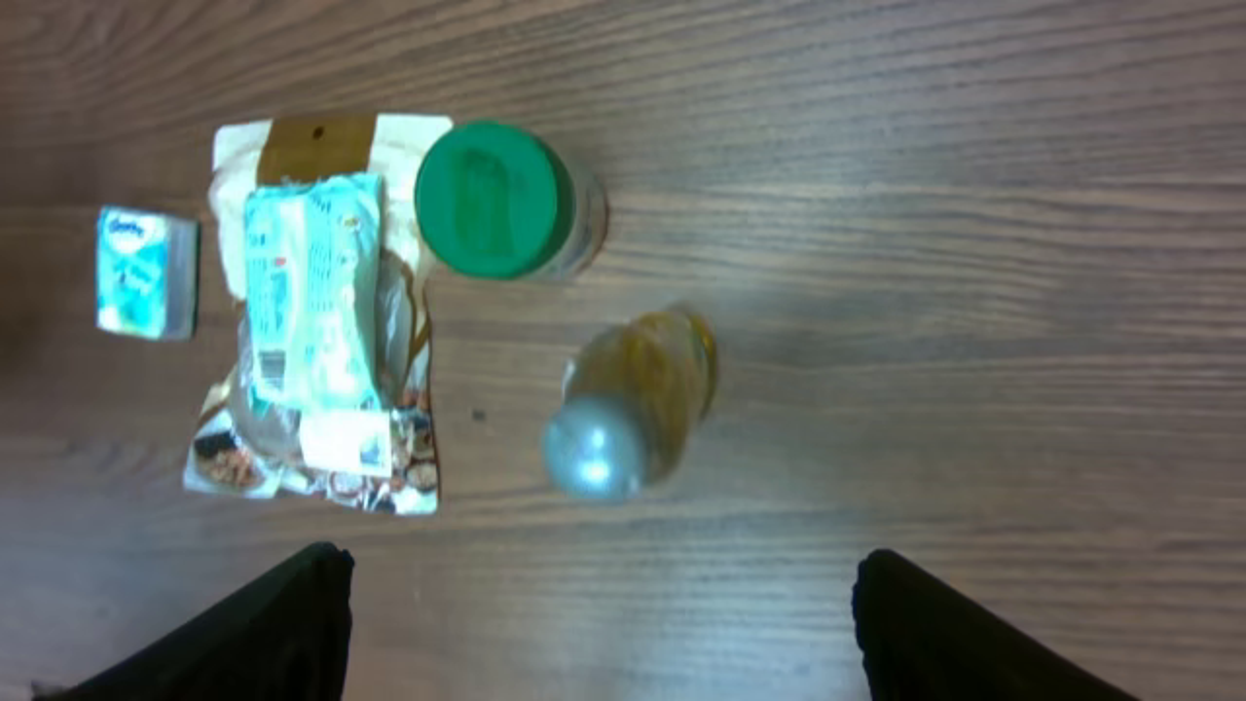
<question>The bottle at (509,197): how long?</question>
<answer>It's about 91 mm long.</answer>
<question>how wide the bottle at (509,197) is?</question>
<answer>Probably around 62 mm.</answer>
<question>what depth is the bottle at (509,197) at</question>
<answer>Close to 260 mm.</answer>
